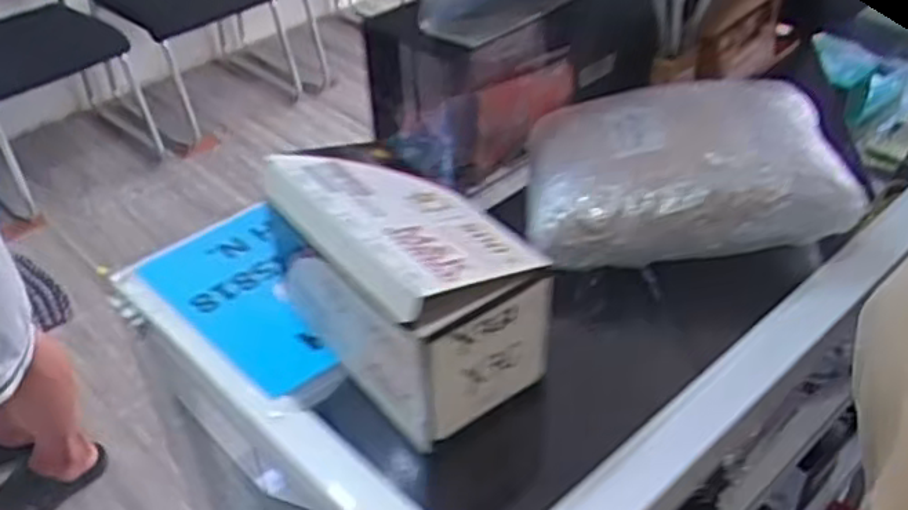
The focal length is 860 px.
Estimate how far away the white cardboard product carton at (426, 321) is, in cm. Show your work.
Edges: (271, 155), (490, 411)
Real size ≈ 21.0 cm
Apparent size = √((490 - 271)² + (411 - 155)²) = 337 px
Depth = focal length × real size / apparent size = 860 × 21.0 / 337 = 53.6 cm
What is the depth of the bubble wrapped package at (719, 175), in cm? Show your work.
Edges: (525, 235), (868, 192)
Real size ≈ 25.5 cm
Apparent size = √((868 - 525)² + (235 - 192)²) = 346 px
Depth = focal length × real size / apparent size = 860 × 25.5 / 346 = 63.4 cm
